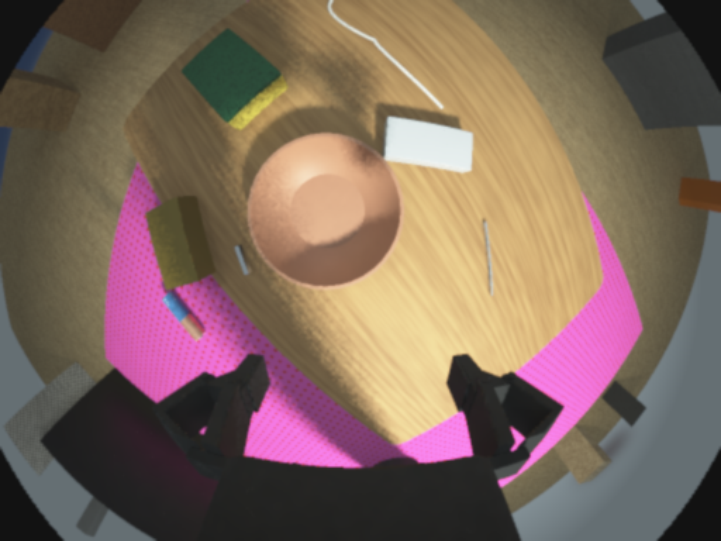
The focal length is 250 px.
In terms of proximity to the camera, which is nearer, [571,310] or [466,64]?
[466,64]

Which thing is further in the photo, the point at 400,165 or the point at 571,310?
the point at 571,310

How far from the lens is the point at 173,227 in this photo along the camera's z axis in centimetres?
18.7

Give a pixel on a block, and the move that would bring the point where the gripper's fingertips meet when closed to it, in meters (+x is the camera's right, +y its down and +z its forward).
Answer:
(427, 144), offset (0.060, -0.164, 0.074)

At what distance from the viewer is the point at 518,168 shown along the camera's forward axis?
220mm

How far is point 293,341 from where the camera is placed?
260 millimetres

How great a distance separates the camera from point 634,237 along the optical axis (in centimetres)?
95.7

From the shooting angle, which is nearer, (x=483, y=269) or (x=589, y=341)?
(x=483, y=269)

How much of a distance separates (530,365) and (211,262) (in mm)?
440

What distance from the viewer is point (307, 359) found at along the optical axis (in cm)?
26.7

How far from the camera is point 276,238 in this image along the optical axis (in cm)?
21.4

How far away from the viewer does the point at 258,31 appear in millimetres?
168

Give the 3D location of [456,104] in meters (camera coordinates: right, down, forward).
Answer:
(0.098, -0.168, 0.202)

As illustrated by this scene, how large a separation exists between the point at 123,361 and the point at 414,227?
0.505 metres

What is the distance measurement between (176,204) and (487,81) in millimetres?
344

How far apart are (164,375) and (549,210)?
58.1cm

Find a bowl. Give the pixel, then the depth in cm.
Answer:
(325, 212), 22.3 cm

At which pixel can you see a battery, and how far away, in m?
(183, 316), 0.235 m

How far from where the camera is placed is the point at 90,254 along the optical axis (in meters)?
0.854

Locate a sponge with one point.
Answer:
[234,78]

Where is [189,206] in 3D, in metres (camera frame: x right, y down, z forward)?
(-0.169, -0.063, 0.200)
